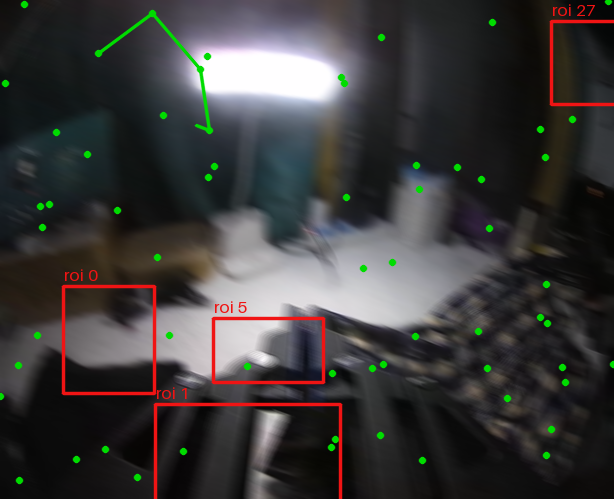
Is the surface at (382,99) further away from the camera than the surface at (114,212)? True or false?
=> true
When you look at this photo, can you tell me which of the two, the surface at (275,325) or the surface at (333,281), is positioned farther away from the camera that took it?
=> the surface at (333,281)
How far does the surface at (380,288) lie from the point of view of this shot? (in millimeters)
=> about 360mm
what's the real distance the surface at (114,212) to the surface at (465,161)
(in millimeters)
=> about 819mm
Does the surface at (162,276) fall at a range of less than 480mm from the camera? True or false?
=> true
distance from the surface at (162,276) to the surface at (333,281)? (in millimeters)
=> about 260mm
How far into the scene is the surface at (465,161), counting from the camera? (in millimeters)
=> about 513mm
